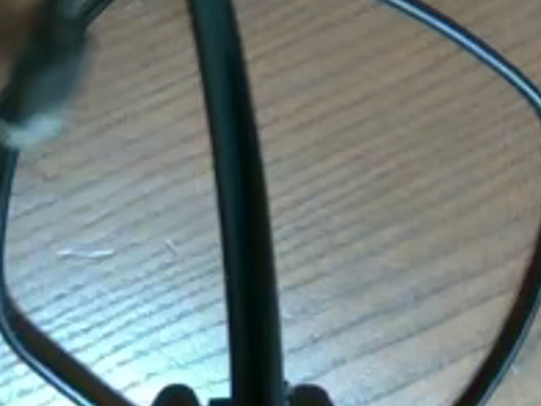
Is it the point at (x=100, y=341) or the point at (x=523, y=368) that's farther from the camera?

point at (x=523, y=368)

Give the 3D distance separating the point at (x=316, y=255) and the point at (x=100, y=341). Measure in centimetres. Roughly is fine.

6

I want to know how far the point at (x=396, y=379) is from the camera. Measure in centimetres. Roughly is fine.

25

